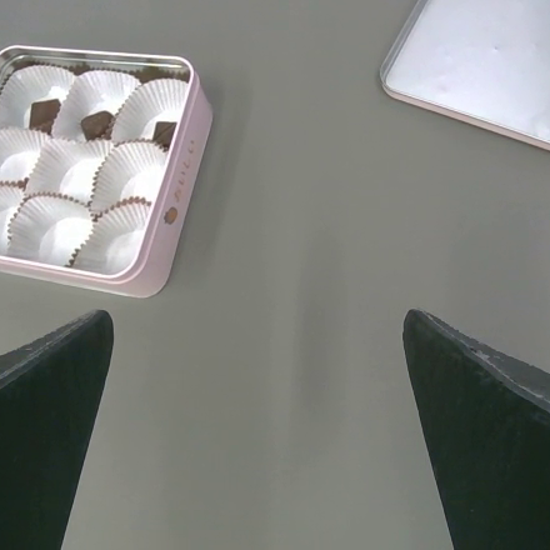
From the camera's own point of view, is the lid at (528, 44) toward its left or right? Right.
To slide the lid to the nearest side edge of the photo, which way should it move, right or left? Right.
